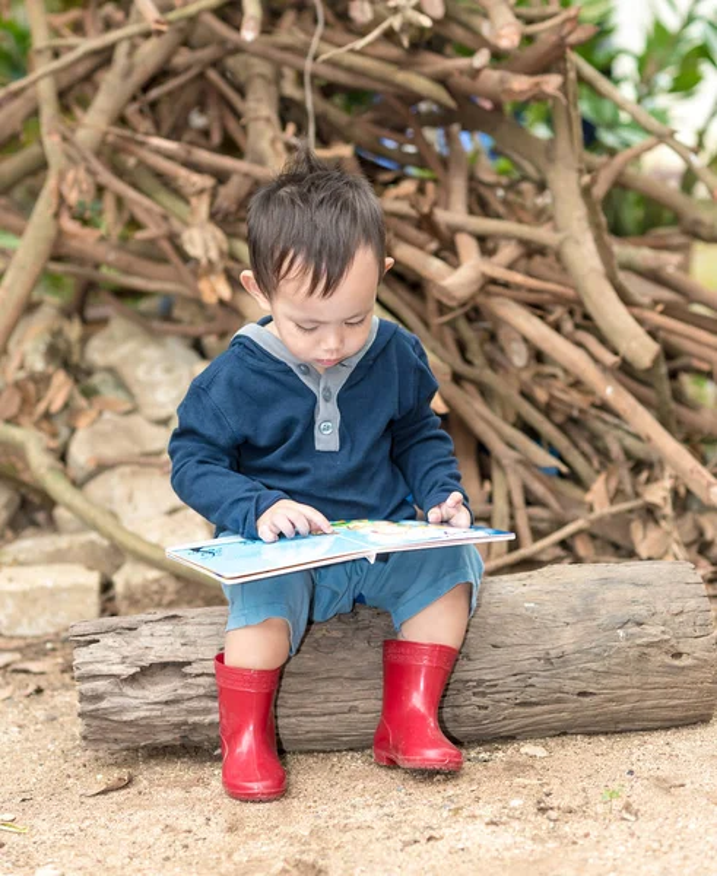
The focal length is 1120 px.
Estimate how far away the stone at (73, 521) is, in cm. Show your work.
Opposite edges: (54, 506), (88, 530)
Physical size ≈ 12.4 cm
Size in pixels = √((88 - 54)² + (530 - 506)²) = 42 px
Depth = focal length · physical size / size in pixels = 1120 · 12.4 / 42 = 330.7 cm
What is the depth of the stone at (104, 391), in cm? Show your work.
Opposite edges: (81, 392), (129, 392)
Physical size ≈ 15.3 cm
Size in pixels = 129 - 81 = 48 px
Depth = focal length · physical size / size in pixels = 1120 · 15.3 / 48 = 357.0 cm
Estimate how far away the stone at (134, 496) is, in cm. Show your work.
Opposite edges: (82, 487), (186, 508)
Physical size ≈ 31.3 cm
Size in pixels = √((186 - 82)² + (508 - 487)²) = 106 px
Depth = focal length · physical size / size in pixels = 1120 · 31.3 / 106 = 330.7 cm
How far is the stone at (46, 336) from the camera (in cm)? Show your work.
Opposite edges: (6, 346), (80, 346)
Physical size ≈ 23.7 cm
Size in pixels = 80 - 6 = 74 px
Depth = focal length · physical size / size in pixels = 1120 · 23.7 / 74 = 358.7 cm
